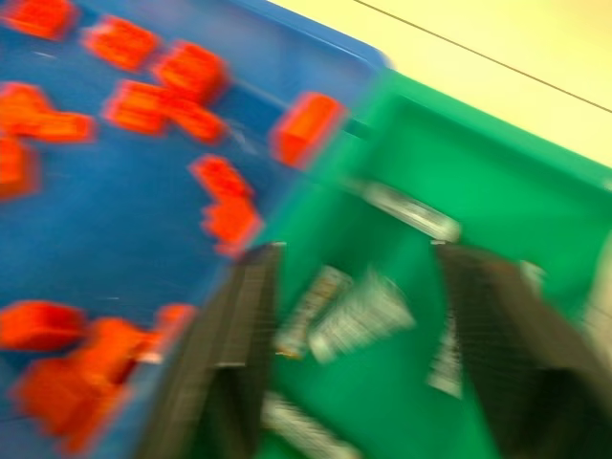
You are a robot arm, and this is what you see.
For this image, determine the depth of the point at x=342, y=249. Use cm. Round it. around 20 cm
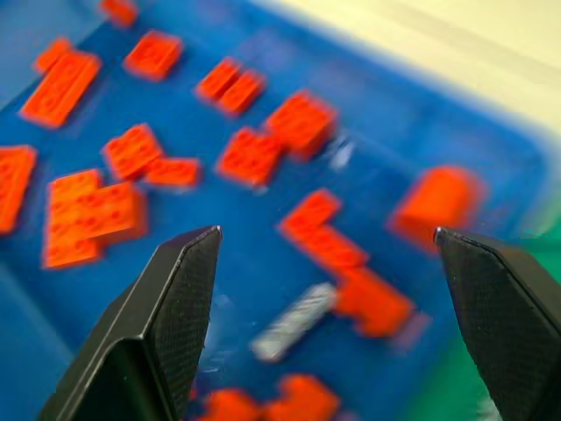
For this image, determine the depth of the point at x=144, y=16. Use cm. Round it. around 27 cm
